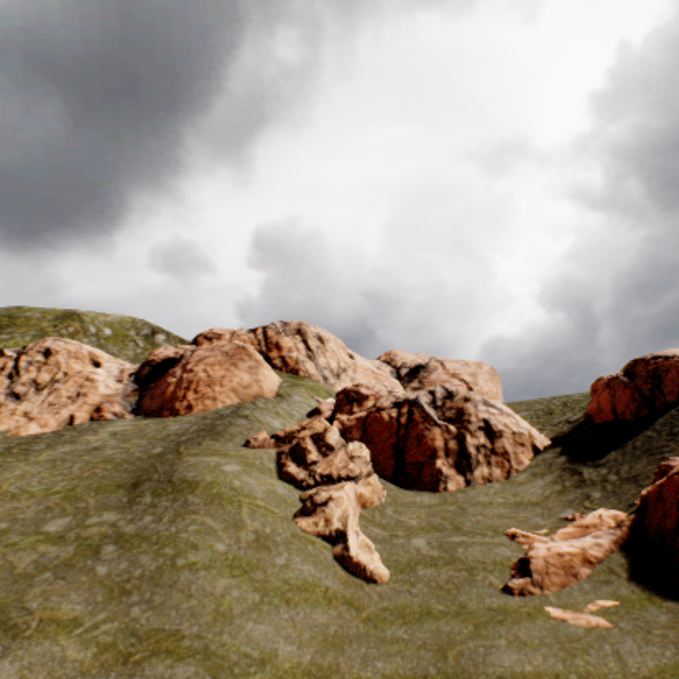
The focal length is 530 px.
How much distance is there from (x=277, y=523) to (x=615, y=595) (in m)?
11.1

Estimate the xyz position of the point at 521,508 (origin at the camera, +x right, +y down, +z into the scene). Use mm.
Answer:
(8137, 7606, 22331)

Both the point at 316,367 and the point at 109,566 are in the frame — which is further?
the point at 316,367

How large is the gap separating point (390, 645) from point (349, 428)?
17.1 metres

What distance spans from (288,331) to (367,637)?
50841 mm

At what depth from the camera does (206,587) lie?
15.1 metres

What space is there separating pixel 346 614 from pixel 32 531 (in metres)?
11.2

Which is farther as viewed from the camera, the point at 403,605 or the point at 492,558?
the point at 492,558

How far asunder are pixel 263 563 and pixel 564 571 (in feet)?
30.8

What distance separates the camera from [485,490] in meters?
25.3

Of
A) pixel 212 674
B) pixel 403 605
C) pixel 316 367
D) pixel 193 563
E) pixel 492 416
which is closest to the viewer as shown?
pixel 212 674

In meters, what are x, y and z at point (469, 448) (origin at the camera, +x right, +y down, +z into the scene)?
(6.94, 5.86, 27.04)

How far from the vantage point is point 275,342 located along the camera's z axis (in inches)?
2345

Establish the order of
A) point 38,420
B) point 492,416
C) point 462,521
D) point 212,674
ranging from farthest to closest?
point 38,420 > point 492,416 > point 462,521 > point 212,674

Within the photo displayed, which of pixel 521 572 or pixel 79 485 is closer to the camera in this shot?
pixel 521 572

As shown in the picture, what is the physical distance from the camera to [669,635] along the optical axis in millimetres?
11621

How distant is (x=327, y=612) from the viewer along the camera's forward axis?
14.7 metres

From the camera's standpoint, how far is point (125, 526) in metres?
18.1

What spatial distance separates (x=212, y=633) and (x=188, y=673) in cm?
138

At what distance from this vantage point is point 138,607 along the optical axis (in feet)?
47.1

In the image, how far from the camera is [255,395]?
3547 cm

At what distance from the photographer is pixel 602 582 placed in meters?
14.7

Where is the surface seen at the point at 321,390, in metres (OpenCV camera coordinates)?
(-1.47, 4.88, 47.86)
